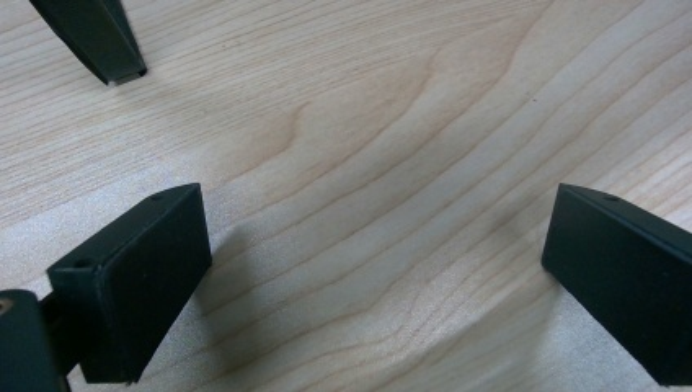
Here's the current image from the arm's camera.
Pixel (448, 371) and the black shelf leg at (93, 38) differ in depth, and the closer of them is pixel (448, 371).
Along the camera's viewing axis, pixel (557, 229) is 3.4 inches out.
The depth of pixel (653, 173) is 4.5 inches.
